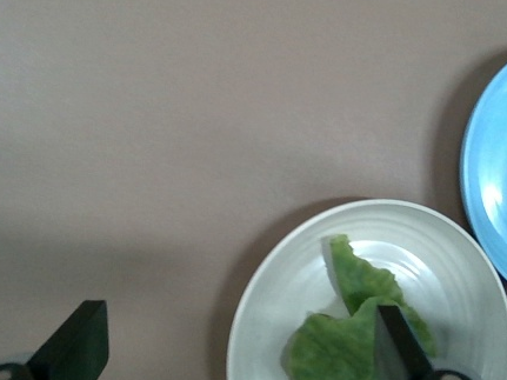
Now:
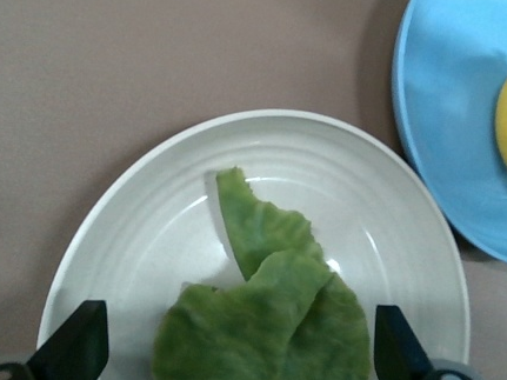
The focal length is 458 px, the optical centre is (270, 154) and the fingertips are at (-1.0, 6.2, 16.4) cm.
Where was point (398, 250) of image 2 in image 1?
[460, 290]
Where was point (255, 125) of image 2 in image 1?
[358, 209]
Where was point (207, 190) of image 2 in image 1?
[323, 249]
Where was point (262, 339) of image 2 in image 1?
[360, 352]
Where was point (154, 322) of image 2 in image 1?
[288, 336]
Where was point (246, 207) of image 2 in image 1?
[350, 264]
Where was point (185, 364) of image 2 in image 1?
[309, 364]
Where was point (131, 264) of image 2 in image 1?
[275, 299]
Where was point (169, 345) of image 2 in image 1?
[299, 352]
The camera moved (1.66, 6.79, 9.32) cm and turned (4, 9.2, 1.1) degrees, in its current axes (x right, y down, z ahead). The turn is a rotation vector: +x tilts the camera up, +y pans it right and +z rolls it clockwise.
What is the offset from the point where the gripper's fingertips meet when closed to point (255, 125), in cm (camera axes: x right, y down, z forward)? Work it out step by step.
Match in image 1: (358, 209)
Lens distortion: small
Without the rotation = (358, 209) rotated by (-4, -9.2, -1.1) degrees = (285, 240)
Disparity in y = 240 - 125 = 115 px
Pixels from centre = 240 - 154 = 86 px
Depth = (focal length · move down - pixels from centre · move ahead) / disparity = (458 · 6.79 - 86 · 9.32) / 115 = (3109.82 - 801.52) / 115 = 2308.3 / 115 = 20.1 cm
Right of the camera = (x - centre x) · depth / focal length = (255 - 270) · 20.1 / 458 = -0.7 cm
Down from the camera = (y - centre y) · depth / focal length = (125 - 154) · 20.1 / 458 = -1.3 cm
Offset = (right, down, depth) - fingertips = (-0.7, -1.3, 20.1) - (-1.0, 6.2, 16.4) = (0.3, -7.5, 3.7) cm
Between the fingers? no
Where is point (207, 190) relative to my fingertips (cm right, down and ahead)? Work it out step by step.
Match in image 1: (323, 249)
Lens distortion: small
Without the rotation = (323, 249) rotated by (-4, -9.2, -1.1) degrees = (252, 282)
Disparity in y = 282 - 190 = 92 px
Pixels from centre = 282 - 154 = 128 px
Depth = (focal length · move down - pixels from centre · move ahead) / disparity = (458 · 6.79 - 128 · 9.32) / 92 = (3109.82 - 1192.96) / 92 = 1916.86 / 92 = 20.8 cm
Right of the camera = (x - centre x) · depth / focal length = (207 - 270) · 20.8 / 458 = -2.9 cm
Down from the camera = (y - centre y) · depth / focal length = (190 - 154) · 20.8 / 458 = 1.6 cm
Offset = (right, down, depth) - fingertips = (-2.9, 1.6, 20.8) - (-1.0, 6.2, 16.4) = (-1.9, -4.6, 4.4) cm
Between the fingers? no
